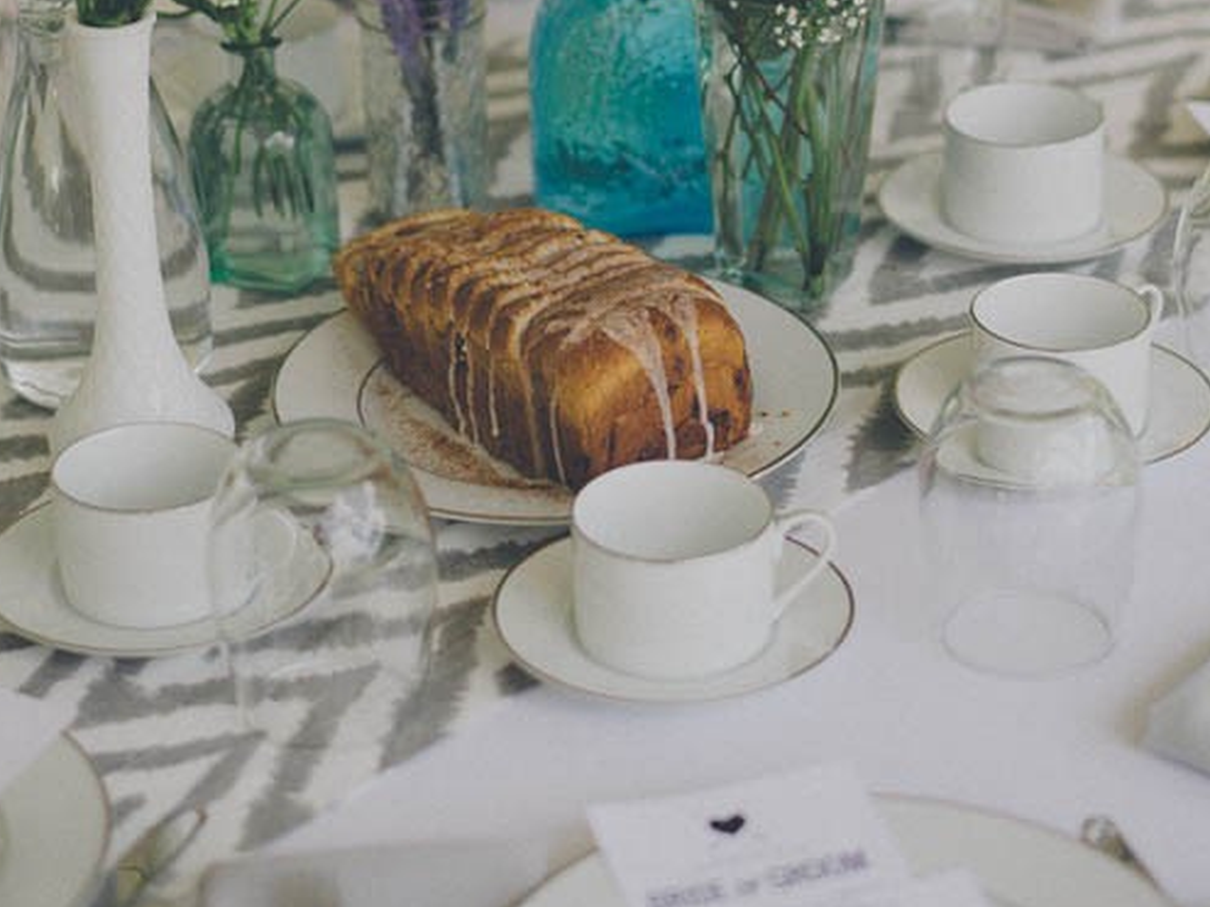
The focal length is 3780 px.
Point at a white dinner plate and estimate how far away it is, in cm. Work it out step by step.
Location: (497, 487)
Opposite edges: (282, 419), (834, 394)
Size in the image = sqrt((834 - 282)**2 + (419 - 394)**2) = 553 px
Real size ~ 22.2 cm
Depth = focal length * real size / size in the image = 3780 * 22.2 / 553 = 151.7 cm
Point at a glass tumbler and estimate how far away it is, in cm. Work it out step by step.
Location: (319, 595)
Opposite edges: (314, 419), (323, 805)
Size in the image = sqrt((323 - 314)**2 + (805 - 419)**2) = 386 px
Real size ~ 13.8 cm
Depth = focal length * real size / size in the image = 3780 * 13.8 / 386 = 135.1 cm
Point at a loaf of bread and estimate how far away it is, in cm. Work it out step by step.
Location: (548, 341)
Opposite edges: (338, 262), (749, 409)
Size in the image = sqrt((749 - 338)**2 + (409 - 262)**2) = 436 px
Real size ~ 17.0 cm
Depth = focal length * real size / size in the image = 3780 * 17.0 / 436 = 147.4 cm
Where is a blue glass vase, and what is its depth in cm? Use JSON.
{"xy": [619, 94], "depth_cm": 166.2}
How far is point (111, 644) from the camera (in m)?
1.378
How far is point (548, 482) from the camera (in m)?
1.467
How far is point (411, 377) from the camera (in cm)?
152.8
